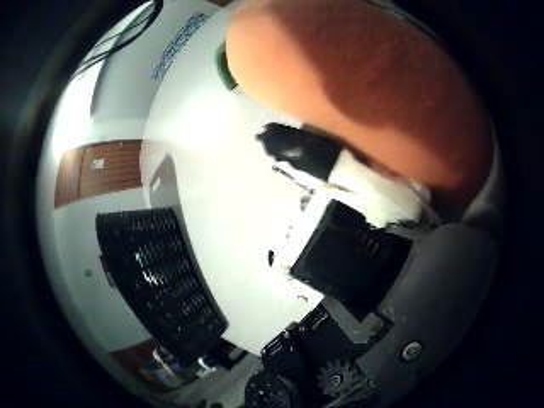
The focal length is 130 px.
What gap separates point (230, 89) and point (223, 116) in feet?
0.084

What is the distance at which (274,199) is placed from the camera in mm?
85

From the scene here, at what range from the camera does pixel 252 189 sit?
0.305ft

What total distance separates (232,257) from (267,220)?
6.7cm

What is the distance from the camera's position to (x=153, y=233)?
14.8cm

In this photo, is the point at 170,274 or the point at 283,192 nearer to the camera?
the point at 283,192

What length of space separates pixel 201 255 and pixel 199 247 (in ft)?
0.049

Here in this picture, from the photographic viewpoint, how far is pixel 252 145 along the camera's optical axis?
3.39 inches

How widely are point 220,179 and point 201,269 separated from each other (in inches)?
6.35

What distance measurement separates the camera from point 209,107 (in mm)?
104

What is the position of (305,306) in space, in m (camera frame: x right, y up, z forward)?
(0.030, -0.090, 0.087)

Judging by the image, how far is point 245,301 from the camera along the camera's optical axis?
13.1 cm

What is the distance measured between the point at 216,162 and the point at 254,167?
1.74 inches

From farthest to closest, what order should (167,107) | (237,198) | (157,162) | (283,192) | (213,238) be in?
(157,162) > (167,107) > (213,238) > (237,198) > (283,192)

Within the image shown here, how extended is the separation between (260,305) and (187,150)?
201 mm

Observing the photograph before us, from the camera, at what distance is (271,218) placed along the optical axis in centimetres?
8.9

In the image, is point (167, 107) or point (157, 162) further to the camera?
point (157, 162)

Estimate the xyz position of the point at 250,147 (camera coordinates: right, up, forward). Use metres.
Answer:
(-0.013, 0.039, 0.087)

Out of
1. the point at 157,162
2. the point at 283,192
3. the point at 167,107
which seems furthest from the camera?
the point at 157,162

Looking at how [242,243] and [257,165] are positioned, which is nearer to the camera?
[257,165]

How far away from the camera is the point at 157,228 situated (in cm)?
15.5

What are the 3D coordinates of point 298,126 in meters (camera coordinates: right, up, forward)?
(0.017, 0.044, 0.068)

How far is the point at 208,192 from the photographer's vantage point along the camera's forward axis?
124mm
